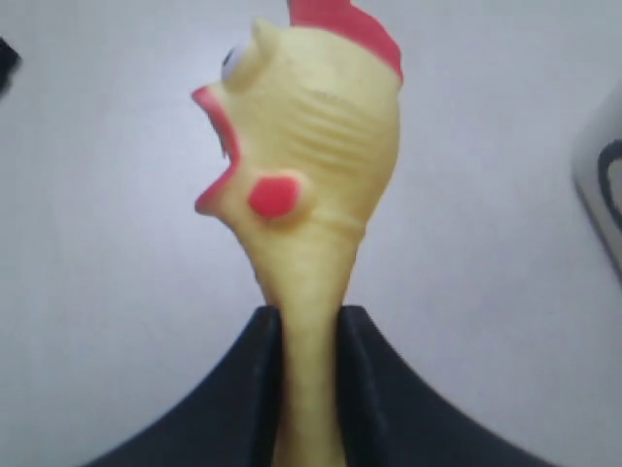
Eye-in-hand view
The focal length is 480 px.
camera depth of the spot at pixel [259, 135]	11.5 centimetres.
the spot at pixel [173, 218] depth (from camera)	33.3 centimetres.
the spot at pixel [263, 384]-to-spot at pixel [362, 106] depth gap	3.0 centimetres.
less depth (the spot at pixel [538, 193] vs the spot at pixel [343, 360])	The spot at pixel [343, 360].
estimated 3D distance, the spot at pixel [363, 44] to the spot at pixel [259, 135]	3.5 centimetres.
